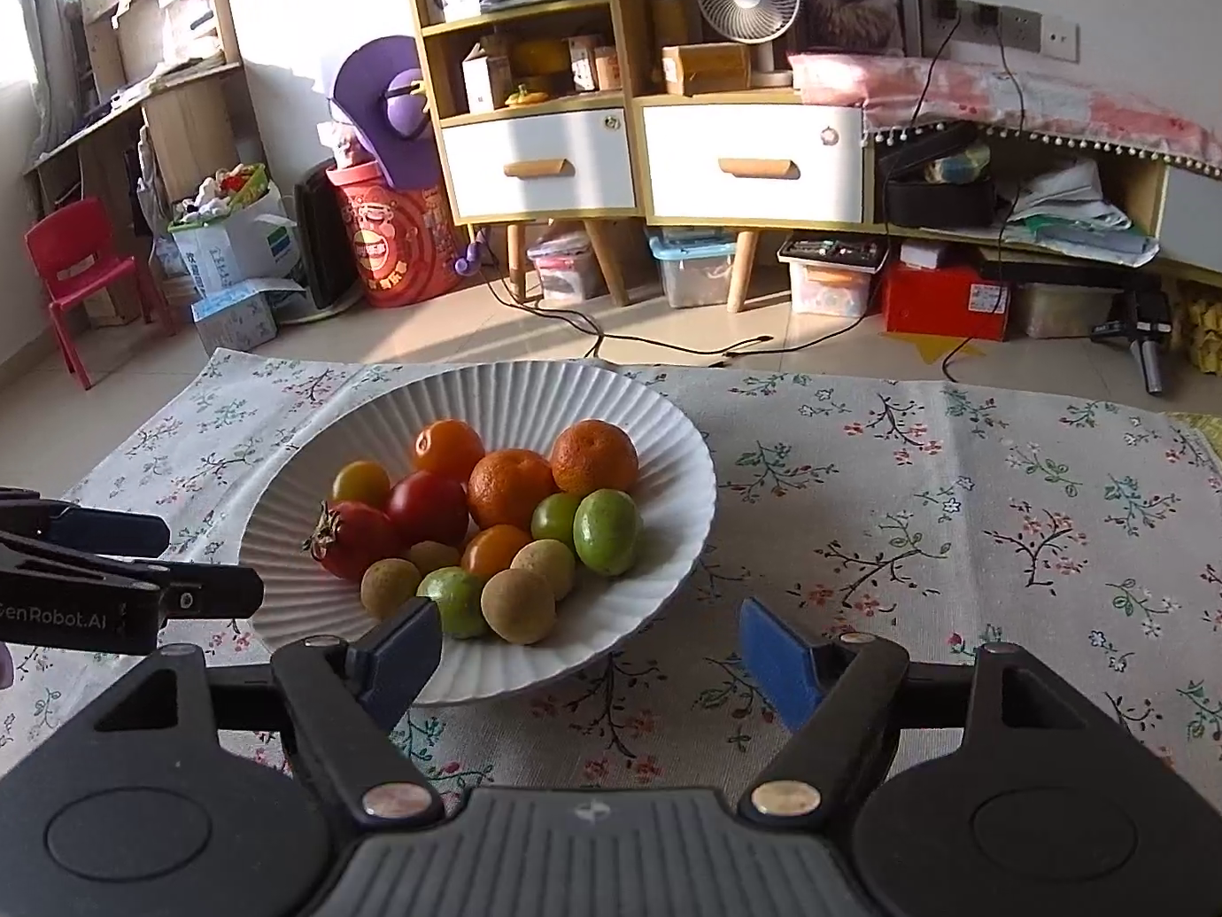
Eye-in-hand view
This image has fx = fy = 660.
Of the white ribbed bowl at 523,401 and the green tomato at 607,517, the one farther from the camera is the white ribbed bowl.
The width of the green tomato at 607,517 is 2.5 centimeters.
